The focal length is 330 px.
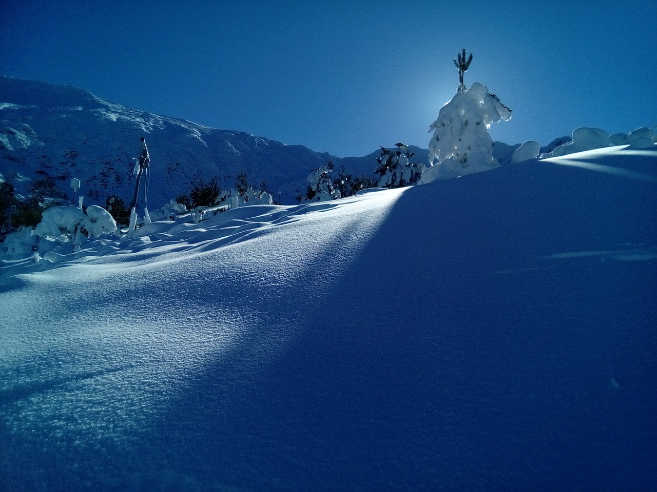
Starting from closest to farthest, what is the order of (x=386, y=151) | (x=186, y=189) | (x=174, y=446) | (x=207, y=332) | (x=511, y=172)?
(x=174, y=446) → (x=207, y=332) → (x=511, y=172) → (x=386, y=151) → (x=186, y=189)

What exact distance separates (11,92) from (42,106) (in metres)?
14.5

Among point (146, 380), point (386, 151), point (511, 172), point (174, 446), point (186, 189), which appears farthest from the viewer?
point (186, 189)

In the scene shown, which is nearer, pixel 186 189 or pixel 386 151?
pixel 386 151

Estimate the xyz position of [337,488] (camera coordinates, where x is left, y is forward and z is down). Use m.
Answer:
(-0.02, 0.67, 0.49)

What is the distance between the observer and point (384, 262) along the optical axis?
168 centimetres

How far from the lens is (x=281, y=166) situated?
7225 centimetres

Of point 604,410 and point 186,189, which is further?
point 186,189

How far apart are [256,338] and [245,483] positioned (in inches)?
22.2

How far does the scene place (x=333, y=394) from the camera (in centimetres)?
90

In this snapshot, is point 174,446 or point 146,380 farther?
point 146,380

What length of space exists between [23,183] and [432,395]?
5211 cm

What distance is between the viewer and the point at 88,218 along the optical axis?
803cm

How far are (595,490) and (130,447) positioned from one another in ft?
3.26

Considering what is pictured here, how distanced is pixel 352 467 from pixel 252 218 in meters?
4.45

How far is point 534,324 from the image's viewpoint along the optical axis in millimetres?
1021

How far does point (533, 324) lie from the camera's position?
1021 mm

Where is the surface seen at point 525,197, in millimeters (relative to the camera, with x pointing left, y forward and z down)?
(-1255, 2086, -308)

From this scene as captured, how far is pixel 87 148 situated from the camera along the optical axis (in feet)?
173

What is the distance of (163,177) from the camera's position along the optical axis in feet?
175

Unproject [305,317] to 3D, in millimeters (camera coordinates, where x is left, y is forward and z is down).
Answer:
(93, 1311, 286)

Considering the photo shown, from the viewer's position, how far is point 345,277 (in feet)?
5.24

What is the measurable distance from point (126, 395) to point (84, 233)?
354 inches
